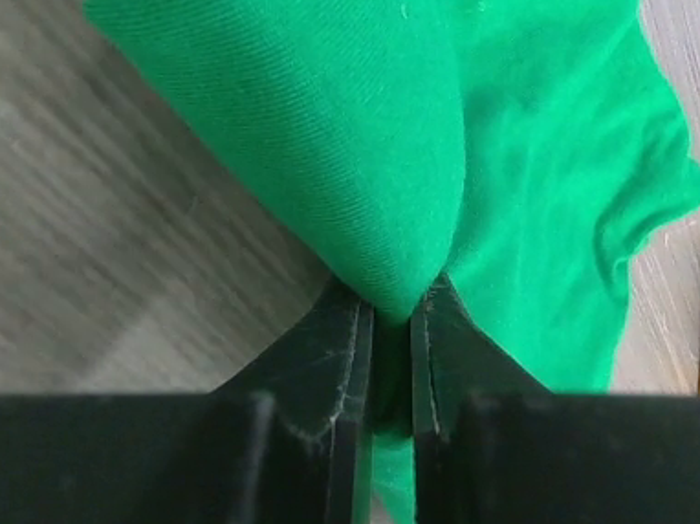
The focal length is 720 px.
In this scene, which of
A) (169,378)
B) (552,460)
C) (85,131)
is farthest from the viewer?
(169,378)

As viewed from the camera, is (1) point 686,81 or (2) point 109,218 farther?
(1) point 686,81

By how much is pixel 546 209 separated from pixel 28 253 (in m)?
0.14

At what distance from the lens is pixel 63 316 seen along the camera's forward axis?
15.6 cm

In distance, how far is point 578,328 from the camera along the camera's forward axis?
0.774 ft

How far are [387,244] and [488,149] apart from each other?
0.08 m

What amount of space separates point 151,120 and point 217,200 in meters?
0.03

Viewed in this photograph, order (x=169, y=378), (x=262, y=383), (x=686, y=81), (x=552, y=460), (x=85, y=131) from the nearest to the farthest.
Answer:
(x=552, y=460) < (x=262, y=383) < (x=85, y=131) < (x=169, y=378) < (x=686, y=81)

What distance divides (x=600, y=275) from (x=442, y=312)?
0.16 meters

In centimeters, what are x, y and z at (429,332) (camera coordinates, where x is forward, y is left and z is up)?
(10.3, -1.1, -1.0)

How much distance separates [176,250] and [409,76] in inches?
3.13

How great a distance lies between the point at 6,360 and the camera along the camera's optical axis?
0.15m

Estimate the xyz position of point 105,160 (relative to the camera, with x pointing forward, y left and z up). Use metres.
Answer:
(0.156, 0.052, 0.022)

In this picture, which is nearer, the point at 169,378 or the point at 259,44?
the point at 259,44

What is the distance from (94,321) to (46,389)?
1.6 cm

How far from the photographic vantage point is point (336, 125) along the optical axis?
0.332 feet

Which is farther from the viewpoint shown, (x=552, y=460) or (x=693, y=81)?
(x=693, y=81)

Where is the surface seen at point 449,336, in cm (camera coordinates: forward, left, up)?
(10.0, -1.4, -1.0)

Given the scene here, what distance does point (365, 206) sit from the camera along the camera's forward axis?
105mm

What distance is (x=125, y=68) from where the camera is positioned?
0.15 meters

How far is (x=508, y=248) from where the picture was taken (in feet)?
0.62

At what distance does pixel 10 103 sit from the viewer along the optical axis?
140mm

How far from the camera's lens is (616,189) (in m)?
0.25
